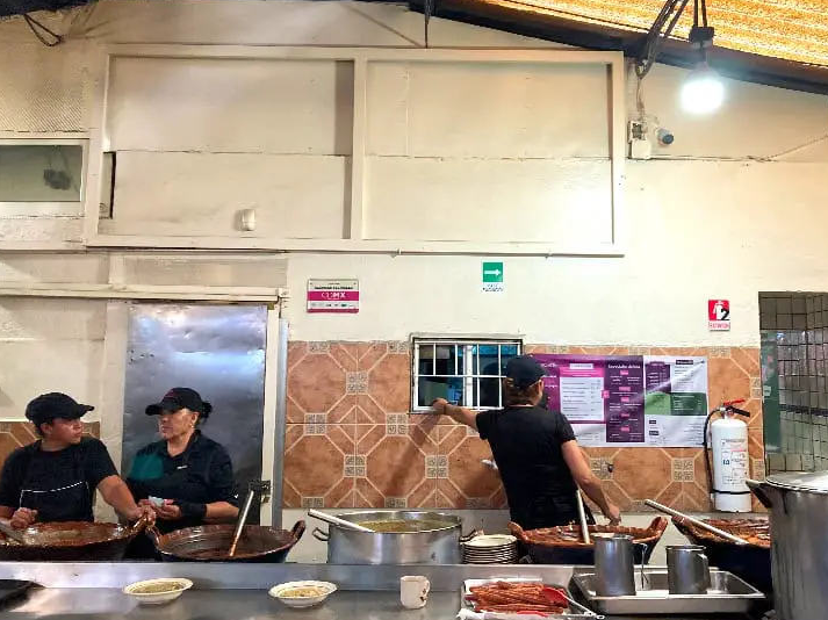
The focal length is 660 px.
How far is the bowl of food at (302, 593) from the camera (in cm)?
174.9
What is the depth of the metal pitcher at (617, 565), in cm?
174.2
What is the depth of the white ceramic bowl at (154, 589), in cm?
174.4
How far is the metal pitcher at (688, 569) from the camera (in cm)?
175.4
